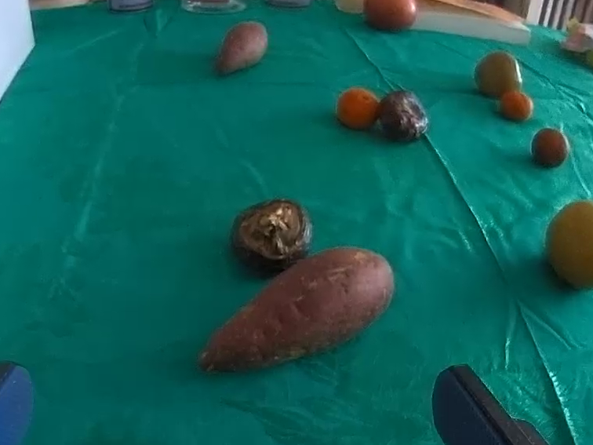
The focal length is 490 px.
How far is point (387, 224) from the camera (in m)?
0.267
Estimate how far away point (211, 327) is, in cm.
21.1
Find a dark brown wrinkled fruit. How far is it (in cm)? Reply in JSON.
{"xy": [273, 235], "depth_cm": 22.6}
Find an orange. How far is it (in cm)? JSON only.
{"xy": [355, 107], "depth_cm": 33.8}
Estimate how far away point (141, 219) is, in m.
0.266
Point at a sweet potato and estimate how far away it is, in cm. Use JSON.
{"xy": [316, 305], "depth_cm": 18.2}
